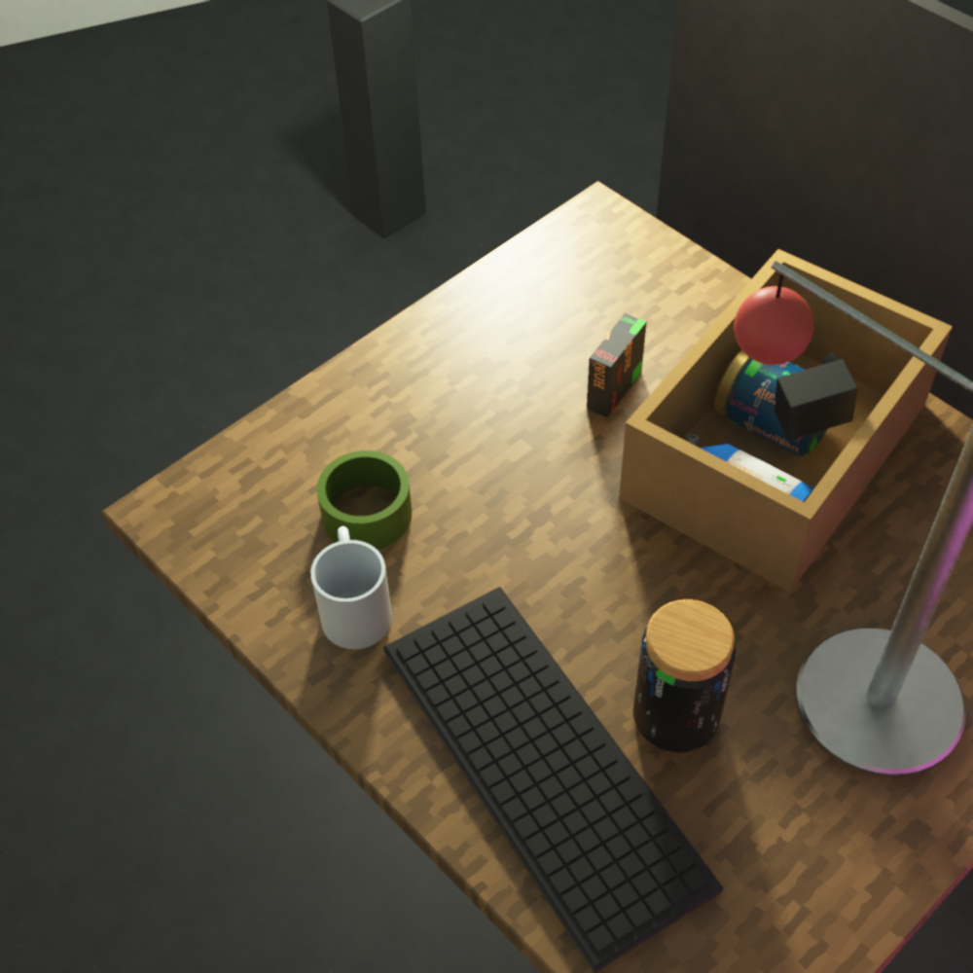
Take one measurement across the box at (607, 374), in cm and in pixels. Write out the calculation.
True span ≈ 10.7 cm
Opposite edges: (586, 403), (646, 323)
Span in pixels = √((646 - 586)² + (403 - 323)²) = 100 px
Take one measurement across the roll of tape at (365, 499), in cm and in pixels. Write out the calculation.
True span ≈ 9.1 cm
Opposite edges: (319, 505), (410, 495)
Span in pixels = √((410 - 319)² + (505 - 495)²) = 92 px
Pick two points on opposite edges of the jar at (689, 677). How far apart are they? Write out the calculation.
True span ≈ 7.7 cm
Opposite edges: (638, 667), (728, 685)
Span in pixels = √((728 - 638)² + (685 - 667)²) = 92 px
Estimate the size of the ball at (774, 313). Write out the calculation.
True span ≈ 5.6 cm
Opposite edges: (774, 286), (774, 364)
Span in pixels = 364 - 286 = 78 px
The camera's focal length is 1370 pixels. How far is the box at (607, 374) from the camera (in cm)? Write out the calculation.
Distance = focal length · true span / span in pixels = 1370 · 10.7 / 100 = 146.6 cm
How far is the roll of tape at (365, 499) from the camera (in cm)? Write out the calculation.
Distance = focal length · true span / span in pixels = 1370 · 9.1 / 92 = 135.5 cm
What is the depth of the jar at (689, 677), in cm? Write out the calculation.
Distance = focal length · true span / span in pixels = 1370 · 7.7 / 92 = 114.7 cm
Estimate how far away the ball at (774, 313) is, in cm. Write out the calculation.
Distance = focal length · true span / span in pixels = 1370 · 5.6 / 78 = 98.4 cm
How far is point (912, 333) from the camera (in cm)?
141.7
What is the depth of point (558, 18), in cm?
332.7
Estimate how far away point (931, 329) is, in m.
1.40
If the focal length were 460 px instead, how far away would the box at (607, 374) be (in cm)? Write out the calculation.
Distance = focal length · true span / span in pixels = 460 · 10.7 / 100 = 49.2 cm
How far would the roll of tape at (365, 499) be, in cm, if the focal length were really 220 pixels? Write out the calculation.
Distance = focal length · true span / span in pixels = 220 · 9.1 / 92 = 21.8 cm
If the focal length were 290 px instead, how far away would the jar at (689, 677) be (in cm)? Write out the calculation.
Distance = focal length · true span / span in pixels = 290 · 7.7 / 92 = 24.3 cm
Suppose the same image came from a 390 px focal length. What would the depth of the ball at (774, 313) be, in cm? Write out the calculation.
Distance = focal length · true span / span in pixels = 390 · 5.6 / 78 = 28.0 cm
